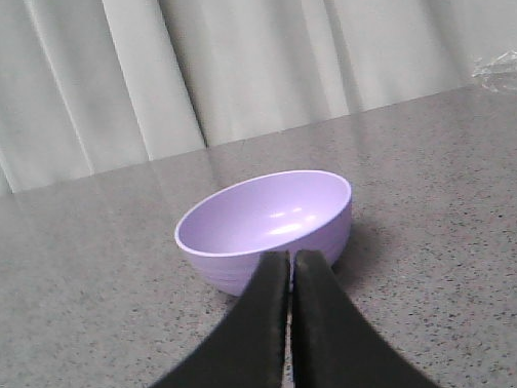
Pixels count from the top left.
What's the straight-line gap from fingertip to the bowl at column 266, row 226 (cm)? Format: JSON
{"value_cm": 31.1}
